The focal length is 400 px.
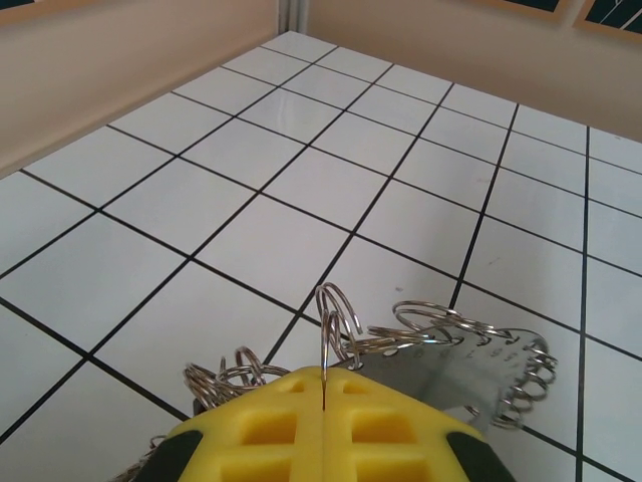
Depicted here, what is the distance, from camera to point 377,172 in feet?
1.400

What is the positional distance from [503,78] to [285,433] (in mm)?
694

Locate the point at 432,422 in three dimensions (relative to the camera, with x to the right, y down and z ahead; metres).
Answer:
(0.019, 0.031, 0.067)

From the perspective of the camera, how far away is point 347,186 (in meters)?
0.404

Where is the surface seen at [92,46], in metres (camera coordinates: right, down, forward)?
(-0.243, -0.211, 0.422)

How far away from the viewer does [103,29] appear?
426 millimetres

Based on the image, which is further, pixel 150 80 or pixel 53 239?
pixel 150 80

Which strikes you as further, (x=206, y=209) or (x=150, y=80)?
(x=150, y=80)

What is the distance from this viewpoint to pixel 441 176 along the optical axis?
1.430ft

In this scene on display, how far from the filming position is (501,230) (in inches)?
15.16

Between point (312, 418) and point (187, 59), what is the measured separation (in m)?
0.585

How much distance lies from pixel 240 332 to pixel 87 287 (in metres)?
0.118

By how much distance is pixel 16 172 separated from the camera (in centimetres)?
36.3

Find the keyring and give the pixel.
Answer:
(461, 362)

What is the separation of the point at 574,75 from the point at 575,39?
0.049m

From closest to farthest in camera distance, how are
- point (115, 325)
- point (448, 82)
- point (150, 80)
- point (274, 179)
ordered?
point (115, 325), point (274, 179), point (150, 80), point (448, 82)

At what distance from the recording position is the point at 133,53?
470 millimetres

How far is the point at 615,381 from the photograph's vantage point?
0.284 m
